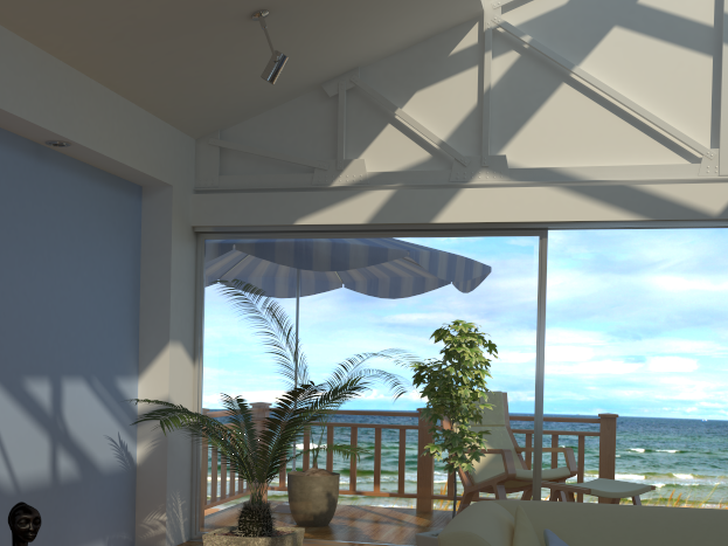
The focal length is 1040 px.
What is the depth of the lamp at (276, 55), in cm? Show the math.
Edges: (263, 9), (275, 83)
Physical size: about 37.7 cm
Size in pixels = sqrt((275 - 263)^2 + (83 - 9)^2) = 75 px
Depth = focal length * physical size / size in pixels = 1040 * 37.7 / 75 = 522.8 cm
